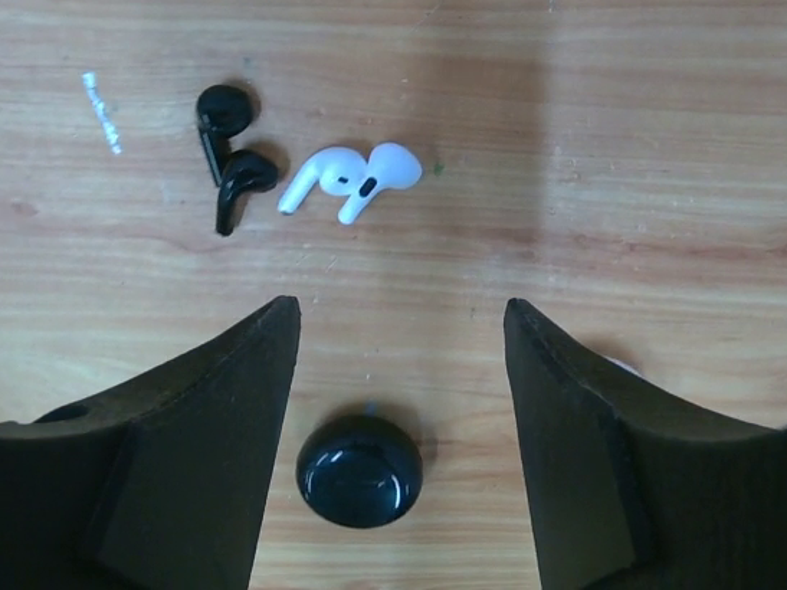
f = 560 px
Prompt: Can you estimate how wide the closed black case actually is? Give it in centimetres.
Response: Approximately 4.7 centimeters.

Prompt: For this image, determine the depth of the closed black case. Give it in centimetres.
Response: Approximately 20.7 centimeters.

